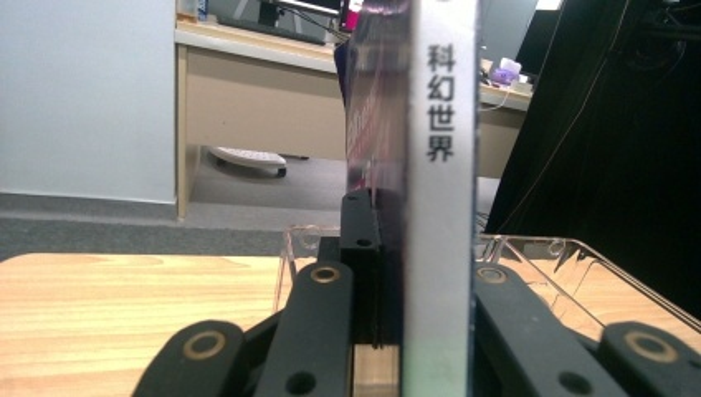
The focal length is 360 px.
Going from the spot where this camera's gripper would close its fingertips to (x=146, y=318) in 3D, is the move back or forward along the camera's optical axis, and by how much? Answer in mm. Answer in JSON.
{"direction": "forward", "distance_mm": 182}

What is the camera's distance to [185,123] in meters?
1.279

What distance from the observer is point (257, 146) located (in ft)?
4.527

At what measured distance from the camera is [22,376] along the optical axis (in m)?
0.234

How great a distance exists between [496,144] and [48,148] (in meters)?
1.758

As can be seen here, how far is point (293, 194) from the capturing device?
1.789m

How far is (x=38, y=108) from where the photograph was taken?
1134 millimetres

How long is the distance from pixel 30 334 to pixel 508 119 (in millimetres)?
1708

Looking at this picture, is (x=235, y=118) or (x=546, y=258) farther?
(x=235, y=118)

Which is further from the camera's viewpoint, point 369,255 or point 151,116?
point 151,116

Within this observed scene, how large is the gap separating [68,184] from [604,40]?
195.3 centimetres

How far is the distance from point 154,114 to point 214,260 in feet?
3.448

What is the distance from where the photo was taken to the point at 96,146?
4.021 feet

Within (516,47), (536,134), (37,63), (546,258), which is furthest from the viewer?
(516,47)

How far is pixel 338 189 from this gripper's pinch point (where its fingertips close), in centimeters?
184.0

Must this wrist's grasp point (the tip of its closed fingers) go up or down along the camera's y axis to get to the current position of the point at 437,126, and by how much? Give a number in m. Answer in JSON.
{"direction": "up", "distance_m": 0.017}

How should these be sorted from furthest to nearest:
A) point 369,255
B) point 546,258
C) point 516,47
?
point 516,47 > point 546,258 > point 369,255

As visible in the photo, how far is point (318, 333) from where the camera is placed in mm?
58

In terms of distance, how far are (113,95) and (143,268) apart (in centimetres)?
107.7

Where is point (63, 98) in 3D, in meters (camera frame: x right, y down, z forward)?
(-0.914, -0.318, 1.135)

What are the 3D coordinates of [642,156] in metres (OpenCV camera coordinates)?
(1.083, -0.153, 1.311)

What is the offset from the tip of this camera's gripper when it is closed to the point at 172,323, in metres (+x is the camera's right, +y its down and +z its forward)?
(-0.157, 0.098, 0.183)

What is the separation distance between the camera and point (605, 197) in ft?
4.679

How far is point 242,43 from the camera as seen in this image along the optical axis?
46.46 inches

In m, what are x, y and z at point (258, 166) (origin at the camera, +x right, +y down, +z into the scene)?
(-0.466, -0.162, 1.847)

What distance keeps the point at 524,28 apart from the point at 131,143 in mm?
2225
